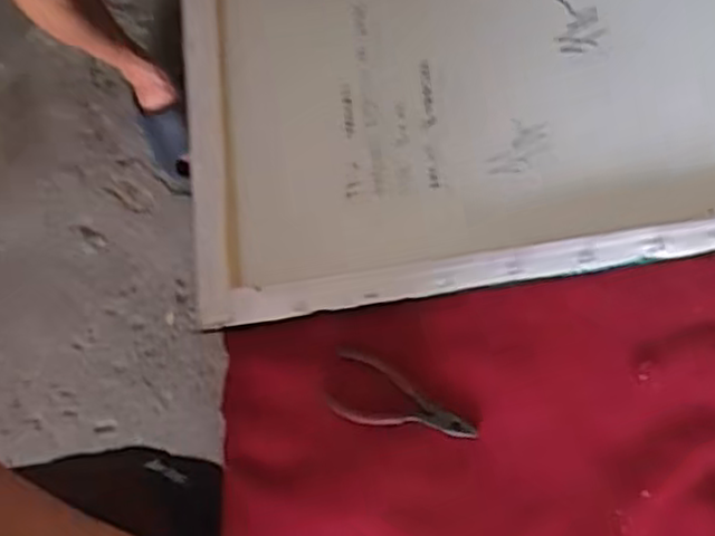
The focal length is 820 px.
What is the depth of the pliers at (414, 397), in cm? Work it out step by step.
Edges: (328, 396), (476, 427)
True size across the line of sight ≈ 10.8 cm
Size in the image = √((476 - 328)² + (427 - 396)²) = 151 px
Depth = focal length · true size / size in the image = 820 · 10.8 / 151 = 58.6 cm
